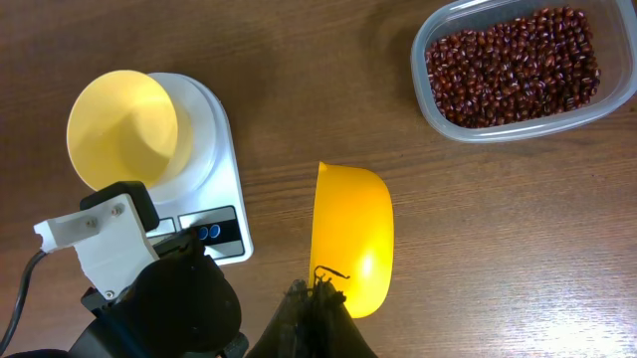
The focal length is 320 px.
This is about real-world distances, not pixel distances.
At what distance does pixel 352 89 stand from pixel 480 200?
0.173m

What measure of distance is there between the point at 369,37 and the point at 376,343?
1.066ft

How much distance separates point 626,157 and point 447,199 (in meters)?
0.166

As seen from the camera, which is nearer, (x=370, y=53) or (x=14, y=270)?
(x=370, y=53)

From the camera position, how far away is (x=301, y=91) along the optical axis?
0.359m

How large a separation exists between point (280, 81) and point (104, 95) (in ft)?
0.588

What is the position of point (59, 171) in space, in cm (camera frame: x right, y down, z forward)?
(-33.0, -0.9, 41.2)

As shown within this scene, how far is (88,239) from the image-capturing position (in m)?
0.230

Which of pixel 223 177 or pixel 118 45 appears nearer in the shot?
pixel 223 177

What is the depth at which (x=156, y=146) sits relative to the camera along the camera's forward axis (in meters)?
0.341

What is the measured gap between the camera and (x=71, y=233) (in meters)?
0.217

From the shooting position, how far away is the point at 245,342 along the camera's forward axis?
0.607ft

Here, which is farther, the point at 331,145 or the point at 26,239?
the point at 26,239

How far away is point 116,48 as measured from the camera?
405 millimetres

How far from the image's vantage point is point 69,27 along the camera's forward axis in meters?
0.420

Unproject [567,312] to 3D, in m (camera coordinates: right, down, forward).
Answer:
(0.239, 0.128, 0.304)

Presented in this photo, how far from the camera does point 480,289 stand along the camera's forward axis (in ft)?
1.042

